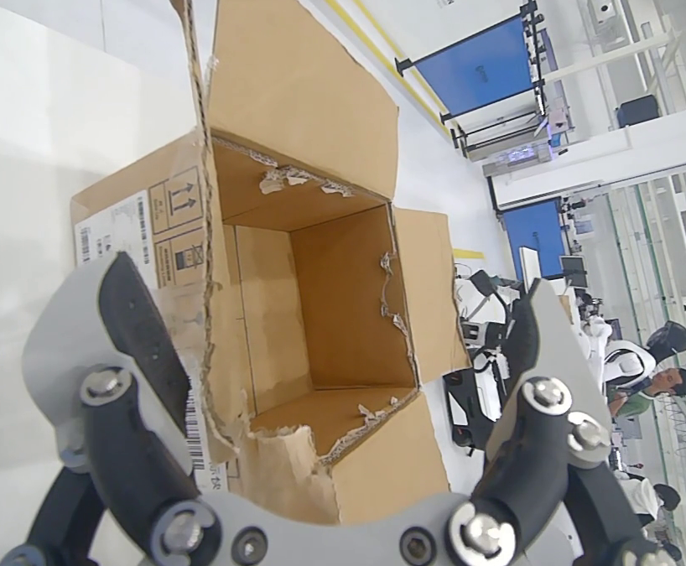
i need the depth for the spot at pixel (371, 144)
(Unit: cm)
42.7 cm.
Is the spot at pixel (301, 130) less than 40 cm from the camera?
Yep.
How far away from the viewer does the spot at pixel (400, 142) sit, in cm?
331.1 cm.
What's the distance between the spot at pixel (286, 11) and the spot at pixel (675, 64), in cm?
639.0 cm.
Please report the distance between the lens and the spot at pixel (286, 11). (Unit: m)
0.283 m.
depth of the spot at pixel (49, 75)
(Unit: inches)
12.4 in.
